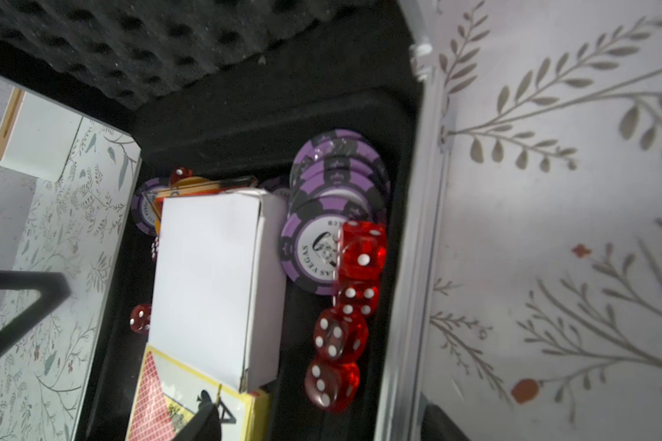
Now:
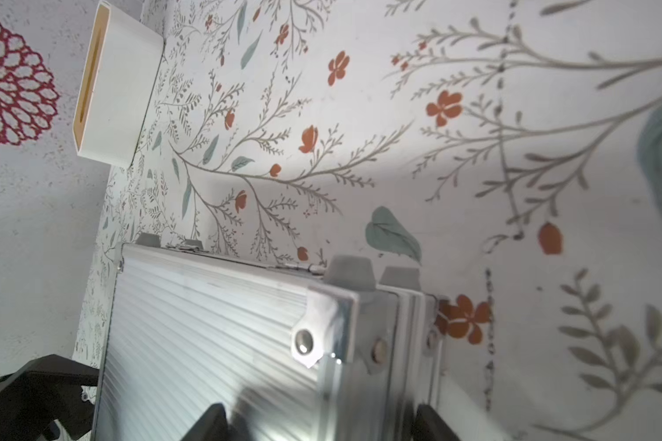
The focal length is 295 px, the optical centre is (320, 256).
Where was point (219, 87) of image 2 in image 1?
hidden
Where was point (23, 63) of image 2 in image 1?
out of view
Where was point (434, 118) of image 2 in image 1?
hidden
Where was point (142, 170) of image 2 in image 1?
[74, 175]
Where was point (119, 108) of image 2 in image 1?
[50, 120]
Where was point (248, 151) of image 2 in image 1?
hidden
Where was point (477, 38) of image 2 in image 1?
out of view
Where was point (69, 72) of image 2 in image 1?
out of view
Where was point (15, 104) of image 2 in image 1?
out of view
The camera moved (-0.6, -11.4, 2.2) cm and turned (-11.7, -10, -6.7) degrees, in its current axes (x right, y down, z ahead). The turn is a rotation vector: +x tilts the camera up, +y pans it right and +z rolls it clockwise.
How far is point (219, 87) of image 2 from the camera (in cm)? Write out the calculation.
Match in image 1: hidden, so can't triangulate
Estimated depth ≈ 27.1 cm
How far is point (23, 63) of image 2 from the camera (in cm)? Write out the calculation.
Match in image 1: out of view, so can't triangulate
Estimated depth ≈ 46.9 cm
